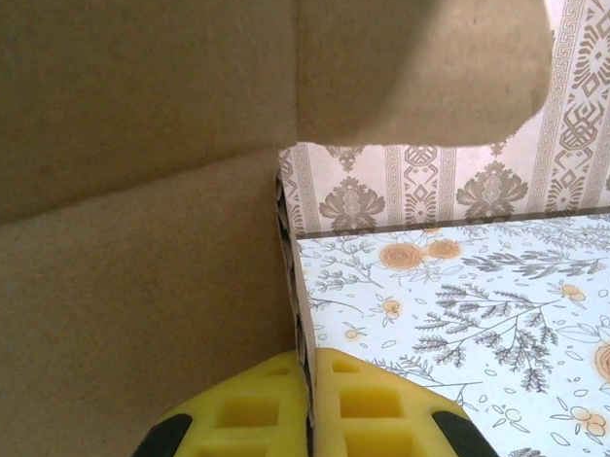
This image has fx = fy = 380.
Is the camera closer to the spot at (102, 249) than to the spot at (503, 296)? Return a boolean.

True

Is the separation between the spot at (594, 66) and the camera under 20 cm? Return a boolean.

False

Is the spot at (272, 244) in excess of 4 cm from the lens? Return a boolean.

True

Camera-to-spot at (312, 418) range? A rough figure will do.

Approximately 6 cm.

Taking depth into account, what's the distance between the spot at (594, 66) and the spot at (272, 244)? A rough figure will do.

Approximately 36 cm.

What's the depth of the spot at (269, 410) in this frame? A rough figure will do.

Approximately 7 cm.

